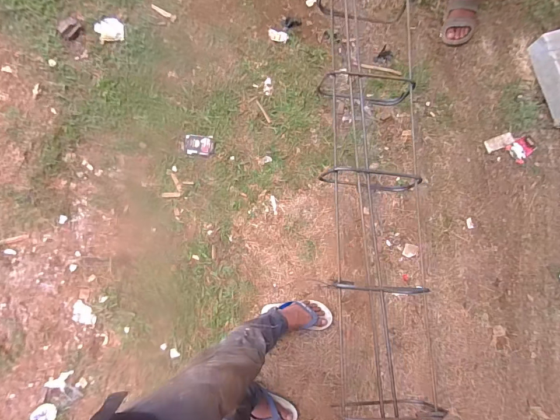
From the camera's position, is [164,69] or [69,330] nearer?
[69,330]

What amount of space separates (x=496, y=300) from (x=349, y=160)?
765mm

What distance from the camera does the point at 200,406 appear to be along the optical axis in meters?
0.509

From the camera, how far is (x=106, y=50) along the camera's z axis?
5.037 ft

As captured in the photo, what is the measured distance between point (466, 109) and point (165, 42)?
1303mm

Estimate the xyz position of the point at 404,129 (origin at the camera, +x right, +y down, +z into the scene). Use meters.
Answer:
(0.510, -0.324, 1.359)

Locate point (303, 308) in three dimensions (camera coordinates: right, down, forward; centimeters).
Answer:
(8.4, 34.9, 115.8)

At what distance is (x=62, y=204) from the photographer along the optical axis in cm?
139.7

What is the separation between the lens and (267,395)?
1099mm

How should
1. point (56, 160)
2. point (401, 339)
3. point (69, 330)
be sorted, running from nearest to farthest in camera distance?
point (401, 339), point (69, 330), point (56, 160)

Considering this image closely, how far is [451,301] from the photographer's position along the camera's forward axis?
1194 mm

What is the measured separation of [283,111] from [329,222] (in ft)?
1.651

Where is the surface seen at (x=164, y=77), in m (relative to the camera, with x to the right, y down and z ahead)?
(-0.478, -0.552, 1.487)

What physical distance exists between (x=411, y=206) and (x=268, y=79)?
2.558ft

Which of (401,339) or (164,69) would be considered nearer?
(401,339)

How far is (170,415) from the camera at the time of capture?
18.39 inches

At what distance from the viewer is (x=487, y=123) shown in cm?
134.6

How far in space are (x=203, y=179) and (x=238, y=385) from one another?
2.954 feet

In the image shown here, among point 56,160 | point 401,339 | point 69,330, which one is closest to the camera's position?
point 401,339

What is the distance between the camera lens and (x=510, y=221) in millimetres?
1239

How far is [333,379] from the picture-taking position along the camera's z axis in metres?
1.148

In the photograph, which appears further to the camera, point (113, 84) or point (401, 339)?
point (113, 84)

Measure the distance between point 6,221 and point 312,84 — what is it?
133.9cm
